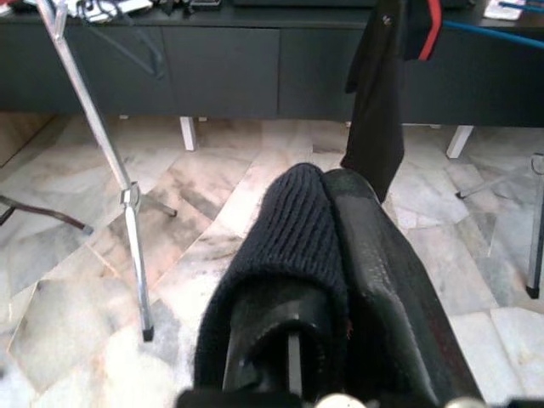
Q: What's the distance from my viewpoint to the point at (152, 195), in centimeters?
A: That's 120.8 cm.
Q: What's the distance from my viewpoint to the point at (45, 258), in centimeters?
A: That's 100.9 cm.
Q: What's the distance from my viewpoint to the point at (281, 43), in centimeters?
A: That's 97.3 cm.
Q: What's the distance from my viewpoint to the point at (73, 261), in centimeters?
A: That's 100.3 cm.
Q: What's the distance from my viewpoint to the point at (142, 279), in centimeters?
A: That's 81.6 cm.
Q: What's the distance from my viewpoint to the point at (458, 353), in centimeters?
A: That's 7.2 cm.
